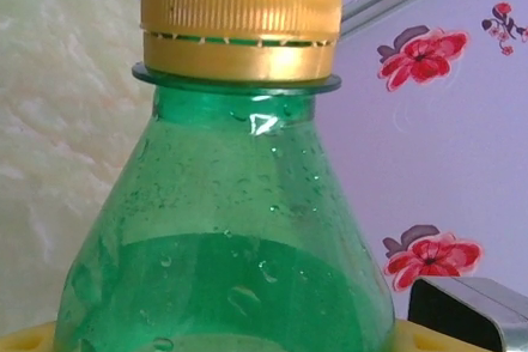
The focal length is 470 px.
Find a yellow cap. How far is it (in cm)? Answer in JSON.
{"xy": [241, 10], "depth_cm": 6.2}
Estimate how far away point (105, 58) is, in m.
0.44
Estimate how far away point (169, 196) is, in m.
0.07
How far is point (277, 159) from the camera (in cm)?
6.9
